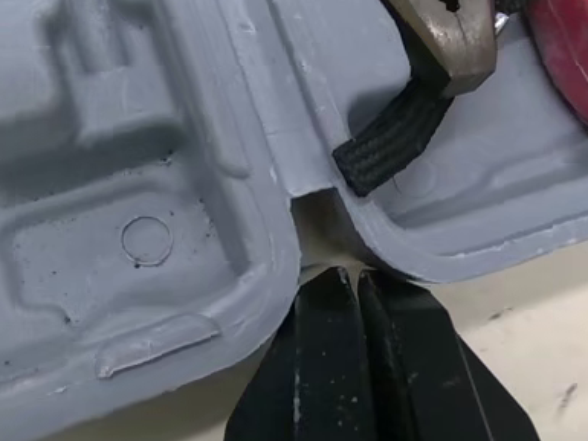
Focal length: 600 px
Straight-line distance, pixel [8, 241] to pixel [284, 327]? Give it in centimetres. 4.2cm
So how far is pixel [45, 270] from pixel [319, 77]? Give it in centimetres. 5.0cm
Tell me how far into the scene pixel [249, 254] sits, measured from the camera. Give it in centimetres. 8.1cm
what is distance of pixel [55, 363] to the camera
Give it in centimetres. 7.5cm
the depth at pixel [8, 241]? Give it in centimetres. 8.8cm
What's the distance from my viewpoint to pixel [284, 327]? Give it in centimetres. 8.4cm
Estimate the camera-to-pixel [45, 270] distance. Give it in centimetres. 8.8cm
